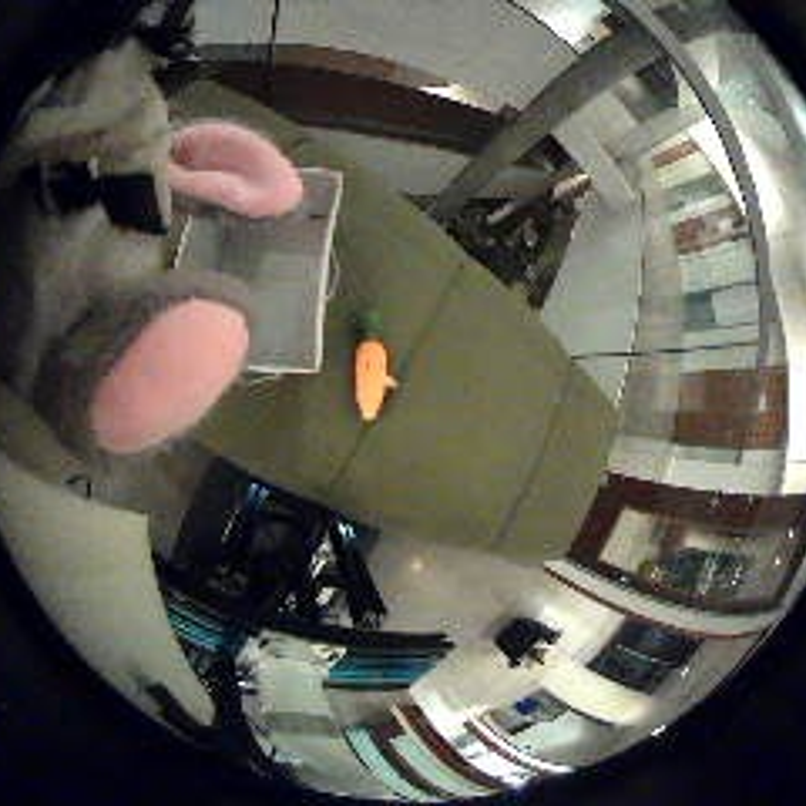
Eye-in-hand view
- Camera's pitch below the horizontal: 68 degrees
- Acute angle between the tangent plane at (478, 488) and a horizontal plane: 0 degrees
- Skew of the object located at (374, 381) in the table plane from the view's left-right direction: 87 degrees
